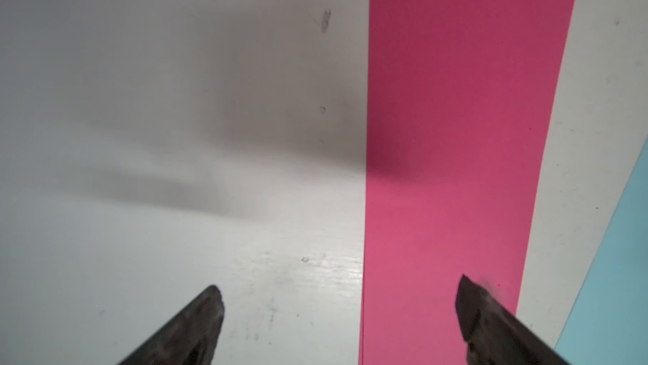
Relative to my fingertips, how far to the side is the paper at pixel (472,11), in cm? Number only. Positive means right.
6.5

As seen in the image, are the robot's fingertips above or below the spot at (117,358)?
Above

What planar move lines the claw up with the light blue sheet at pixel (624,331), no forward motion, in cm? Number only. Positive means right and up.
(21.8, -10.7)

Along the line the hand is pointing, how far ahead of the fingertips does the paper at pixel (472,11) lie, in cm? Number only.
7.5

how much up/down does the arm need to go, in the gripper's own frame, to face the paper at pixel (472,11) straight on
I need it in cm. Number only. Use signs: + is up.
9.5

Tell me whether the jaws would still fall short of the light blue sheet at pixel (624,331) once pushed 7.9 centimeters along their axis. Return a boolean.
False

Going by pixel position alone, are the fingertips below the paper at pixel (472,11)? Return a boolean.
True

